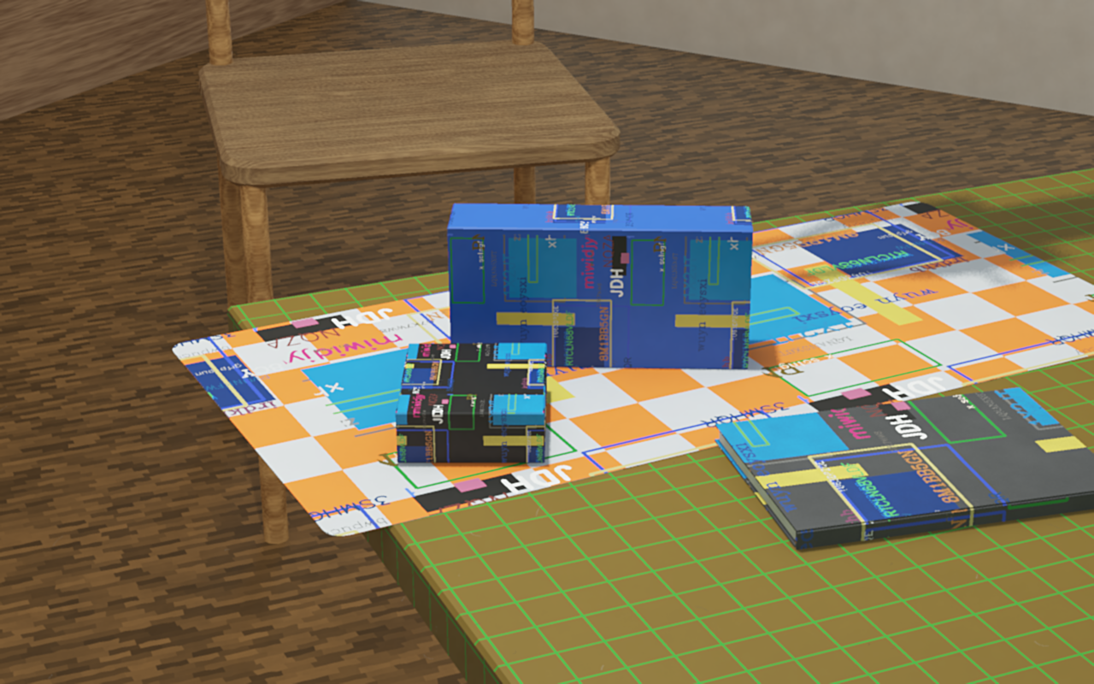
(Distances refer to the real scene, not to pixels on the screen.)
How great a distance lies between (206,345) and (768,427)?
1.124ft

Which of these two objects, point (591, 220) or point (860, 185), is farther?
point (860, 185)

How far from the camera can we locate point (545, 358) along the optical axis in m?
1.092

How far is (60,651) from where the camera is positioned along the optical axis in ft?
6.906

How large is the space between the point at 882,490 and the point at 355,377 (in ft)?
1.034

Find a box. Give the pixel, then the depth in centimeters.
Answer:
(604, 282), 112.8 centimeters

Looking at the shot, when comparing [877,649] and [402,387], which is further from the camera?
[402,387]

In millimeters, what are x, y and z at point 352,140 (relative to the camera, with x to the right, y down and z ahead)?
(-211, -219, 2191)

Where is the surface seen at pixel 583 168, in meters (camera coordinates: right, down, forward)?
(0.064, -0.303, 3.525)

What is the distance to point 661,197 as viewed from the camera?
11.103 ft

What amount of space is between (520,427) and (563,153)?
3.908 feet

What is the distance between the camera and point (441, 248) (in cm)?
317.3

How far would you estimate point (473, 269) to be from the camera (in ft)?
3.701

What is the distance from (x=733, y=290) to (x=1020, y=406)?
0.169 meters

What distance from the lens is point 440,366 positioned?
108.2 centimetres

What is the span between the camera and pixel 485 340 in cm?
114.5

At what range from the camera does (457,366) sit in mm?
1082

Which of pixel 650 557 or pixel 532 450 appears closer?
pixel 650 557
